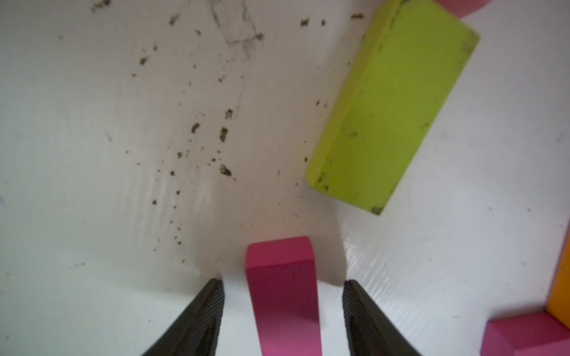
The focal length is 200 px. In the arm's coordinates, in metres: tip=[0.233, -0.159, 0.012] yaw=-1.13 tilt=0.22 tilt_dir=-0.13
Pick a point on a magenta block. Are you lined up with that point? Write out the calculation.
Magenta block: at (282, 293)
Going straight down, the gripper lands at: (284, 289)
Gap right in the picture ≈ -0.002 m
Gap up in the picture ≈ 0.011 m (measured in the arm's xy plane; from this camera angle, the point appears below the landing spot)
Picture right, in the arm's axes = (cos(yaw), sin(yaw)) = (cos(-1.13), sin(-1.13)) = (0.427, -0.904)
Picture up, in the arm's axes = (-sin(yaw), cos(yaw)) = (0.904, 0.427)
Move = gap right · picture right + gap up · picture up = -0.002 · (0.427, -0.904) + 0.011 · (0.904, 0.427) = (0.009, 0.007) m
New position = tip + move = (0.233, -0.159) + (0.009, 0.007) = (0.242, -0.152) m
Distance to move = √(0.009² + 0.007²) = 0.011 m
Lined up (within 0.02 m)? 0.011 < 0.02, so yes
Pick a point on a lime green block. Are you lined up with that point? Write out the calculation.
Lime green block: at (391, 107)
Going straight down, the gripper lands at: (284, 289)
Gap right in the picture ≈ 0.033 m
Gap up in the picture ≈ 0.077 m
Picture right, in the arm's axes = (cos(yaw), sin(yaw)) = (cos(-1.13), sin(-1.13)) = (0.427, -0.904)
Picture up, in the arm's axes = (-sin(yaw), cos(yaw)) = (0.904, 0.427)
Move = gap right · picture right + gap up · picture up = 0.033 · (0.427, -0.904) + 0.077 · (0.904, 0.427) = (0.084, 0.003) m
New position = tip + move = (0.233, -0.159) + (0.084, 0.003) = (0.317, -0.156) m
Distance to move = √(0.084² + 0.003²) = 0.084 m
Lined up (within 0.02 m)? 0.084 ≥ 0.02, so no
